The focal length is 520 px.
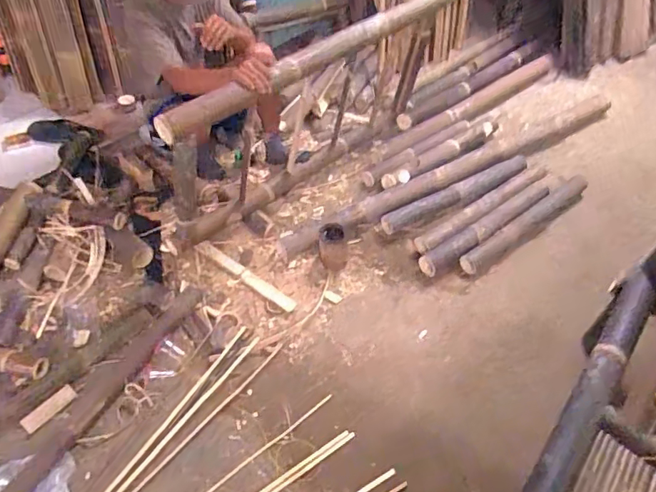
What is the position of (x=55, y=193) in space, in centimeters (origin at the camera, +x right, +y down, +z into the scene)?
(-99.9, -19.1, 191.5)

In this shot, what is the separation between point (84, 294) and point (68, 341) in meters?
0.18

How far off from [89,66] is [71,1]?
0.828 feet

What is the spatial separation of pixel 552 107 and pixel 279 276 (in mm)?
1668

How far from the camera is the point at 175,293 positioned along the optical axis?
5.812ft

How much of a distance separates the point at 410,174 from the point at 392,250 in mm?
388

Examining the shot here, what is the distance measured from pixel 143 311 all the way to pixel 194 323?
0.18m

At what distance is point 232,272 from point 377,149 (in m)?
0.86

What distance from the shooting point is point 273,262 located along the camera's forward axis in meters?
1.89

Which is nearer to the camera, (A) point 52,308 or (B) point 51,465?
(B) point 51,465

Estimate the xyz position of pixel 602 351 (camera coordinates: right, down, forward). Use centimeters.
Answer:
(66.7, 25.7, 126.5)

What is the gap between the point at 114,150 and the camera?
2153 mm

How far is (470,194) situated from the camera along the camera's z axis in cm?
210.2

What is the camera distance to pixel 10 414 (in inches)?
57.22

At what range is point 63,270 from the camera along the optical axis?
5.801 ft

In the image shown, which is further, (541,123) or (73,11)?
(541,123)

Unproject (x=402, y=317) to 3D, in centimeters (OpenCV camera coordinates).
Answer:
(25.4, 24.4, 178.1)

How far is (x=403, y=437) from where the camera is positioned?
1.50 meters

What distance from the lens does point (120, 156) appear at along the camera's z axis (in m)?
2.13

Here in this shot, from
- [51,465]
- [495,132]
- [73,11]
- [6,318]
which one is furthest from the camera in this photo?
[495,132]

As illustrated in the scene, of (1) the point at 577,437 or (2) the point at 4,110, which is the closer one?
(1) the point at 577,437

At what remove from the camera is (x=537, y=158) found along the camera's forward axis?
230.4 cm

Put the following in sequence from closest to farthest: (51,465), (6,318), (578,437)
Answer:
(578,437) < (51,465) < (6,318)
